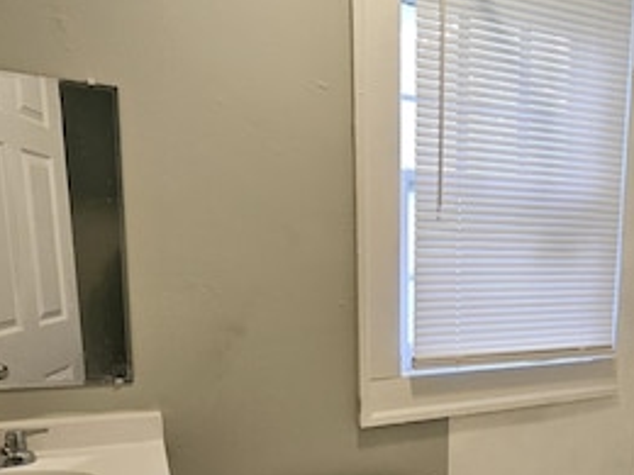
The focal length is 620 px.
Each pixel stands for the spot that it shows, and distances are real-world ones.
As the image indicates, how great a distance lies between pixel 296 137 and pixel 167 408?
695 millimetres

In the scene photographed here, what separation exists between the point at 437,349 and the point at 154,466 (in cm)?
74

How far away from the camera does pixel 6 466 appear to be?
134cm

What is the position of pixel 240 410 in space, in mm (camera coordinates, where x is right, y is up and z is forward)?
(-175, -428, 1521)

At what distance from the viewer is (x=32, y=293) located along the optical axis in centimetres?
147

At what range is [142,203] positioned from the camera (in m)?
1.50

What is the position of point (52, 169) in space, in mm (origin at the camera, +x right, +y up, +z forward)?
(-513, 113, 1484)

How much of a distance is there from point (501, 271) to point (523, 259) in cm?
8

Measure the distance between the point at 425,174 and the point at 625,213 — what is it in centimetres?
68

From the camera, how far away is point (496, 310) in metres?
1.66

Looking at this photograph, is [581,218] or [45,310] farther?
[581,218]

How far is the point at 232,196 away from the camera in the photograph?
153cm

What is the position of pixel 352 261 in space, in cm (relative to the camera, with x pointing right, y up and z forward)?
(10, -7, 158)

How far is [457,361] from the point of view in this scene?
1621 mm

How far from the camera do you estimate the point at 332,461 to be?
5.12ft

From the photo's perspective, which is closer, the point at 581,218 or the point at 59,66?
the point at 59,66

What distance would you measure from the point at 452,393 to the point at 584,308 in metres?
0.50

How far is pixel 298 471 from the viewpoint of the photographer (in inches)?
60.7

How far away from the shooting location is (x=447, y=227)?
1.63 metres

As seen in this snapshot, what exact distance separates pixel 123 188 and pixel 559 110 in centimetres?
113
